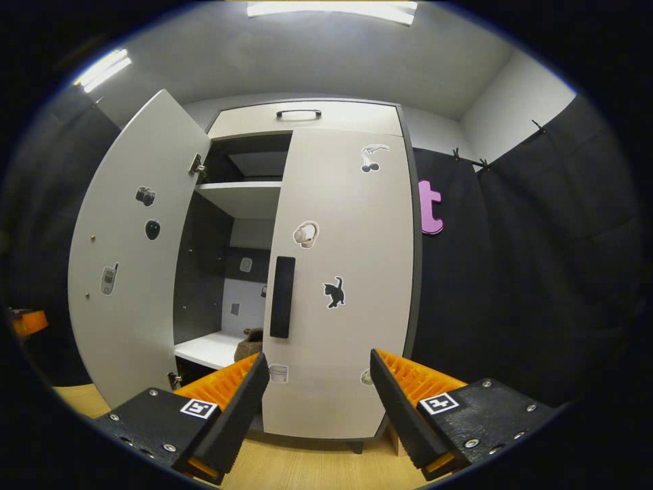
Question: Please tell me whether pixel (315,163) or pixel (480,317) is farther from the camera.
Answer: Pixel (480,317).

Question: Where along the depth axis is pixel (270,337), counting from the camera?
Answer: 341 millimeters.

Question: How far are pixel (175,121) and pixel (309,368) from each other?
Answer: 622 millimeters.

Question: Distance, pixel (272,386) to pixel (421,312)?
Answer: 695 millimeters.

